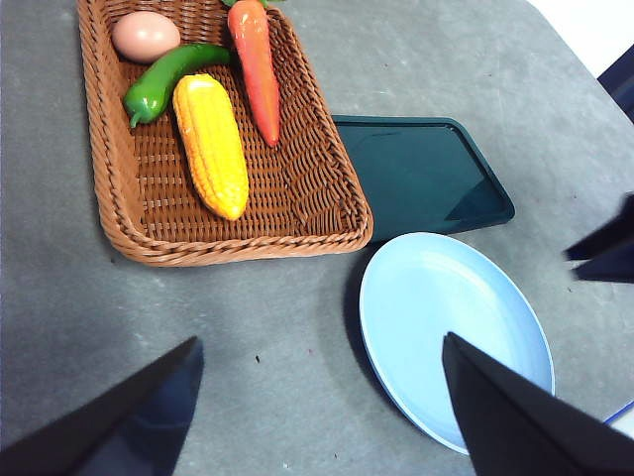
Work out how far left or right the egg is from the claw. Roughly is fine.
To line the gripper up with the egg, it needs to move 0.16m to the left.
Work out how far left or right the carrot is from the claw. Roughly is fine.
To line the gripper up with the carrot, it needs to move 0.07m to the left.
Work out how far left or right the green pepper is from the claw. Roughly is fine.
To line the gripper up with the green pepper, it needs to move 0.14m to the left.
